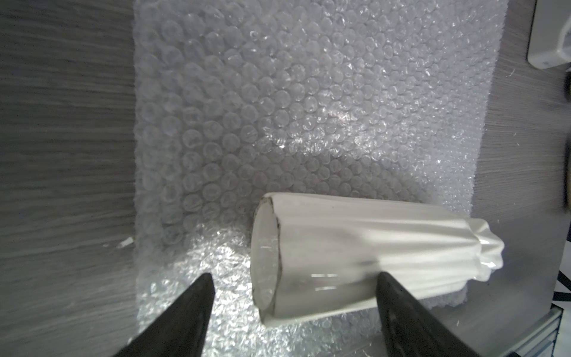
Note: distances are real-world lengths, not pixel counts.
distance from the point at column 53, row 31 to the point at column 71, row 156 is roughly 4.7 centimetres
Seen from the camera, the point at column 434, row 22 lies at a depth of 15.4 centimetres.
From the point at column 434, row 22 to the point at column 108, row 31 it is 20.9 centimetres.
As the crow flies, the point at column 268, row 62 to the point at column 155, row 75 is 5.6 centimetres.
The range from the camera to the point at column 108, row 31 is 8.5 centimetres.
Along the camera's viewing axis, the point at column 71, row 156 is 8.7 centimetres out.
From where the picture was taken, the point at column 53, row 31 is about 7.9 centimetres away.
